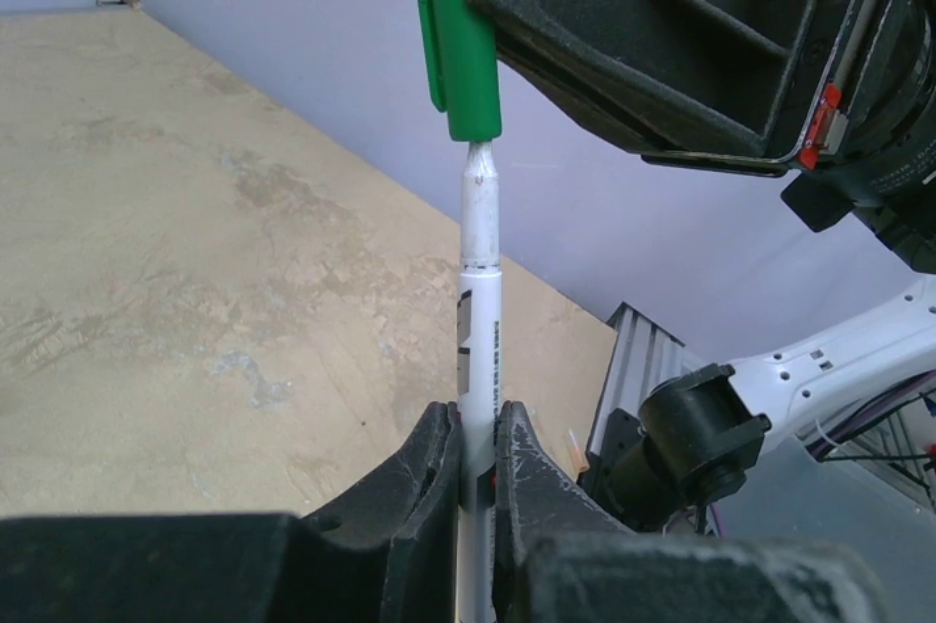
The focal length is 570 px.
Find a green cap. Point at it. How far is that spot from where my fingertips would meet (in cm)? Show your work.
Where the fingertips would meet: pixel (484, 412), depth ≈ 14.8 cm
Green cap: pixel (460, 36), depth ≈ 10.6 cm
Ahead = object depth - fingertip depth = 10.6 - 14.8 = -4.2 cm
Right of the fingertips ≈ -0.2 cm
Down from the fingertips ≈ -7.7 cm
Distance = √(ahead² + right² + down²) = √((-4.2)² + (-0.2)² + (-7.7)²) = 8.8 cm
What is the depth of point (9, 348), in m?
0.342
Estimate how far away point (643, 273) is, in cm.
70.2
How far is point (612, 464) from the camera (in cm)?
50.5
